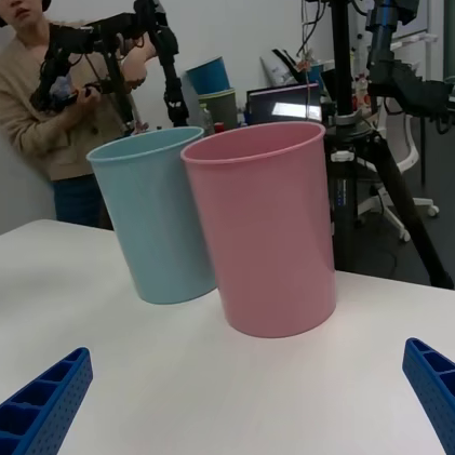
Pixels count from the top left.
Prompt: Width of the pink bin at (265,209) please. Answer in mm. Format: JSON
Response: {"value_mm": 139}

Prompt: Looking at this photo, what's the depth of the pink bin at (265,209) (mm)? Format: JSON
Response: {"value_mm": 427}

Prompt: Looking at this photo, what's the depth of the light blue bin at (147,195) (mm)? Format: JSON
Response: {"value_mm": 538}

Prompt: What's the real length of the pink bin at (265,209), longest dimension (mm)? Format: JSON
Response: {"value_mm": 263}

